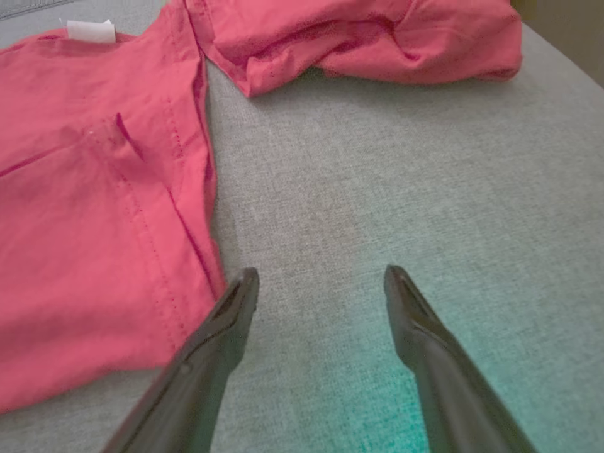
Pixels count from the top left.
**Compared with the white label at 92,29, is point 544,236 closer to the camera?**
Yes

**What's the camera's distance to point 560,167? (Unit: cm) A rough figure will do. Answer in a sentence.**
From where the picture was taken, point 560,167 is about 14 cm away.

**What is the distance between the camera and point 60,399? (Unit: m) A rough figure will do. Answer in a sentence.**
Seen from the camera, point 60,399 lies at a depth of 0.10 m.

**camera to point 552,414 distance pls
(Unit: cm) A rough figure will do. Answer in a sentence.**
From where the picture was taken, point 552,414 is about 9 cm away.

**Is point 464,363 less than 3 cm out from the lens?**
No

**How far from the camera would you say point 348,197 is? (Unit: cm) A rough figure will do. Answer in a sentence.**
The depth of point 348,197 is 14 cm.

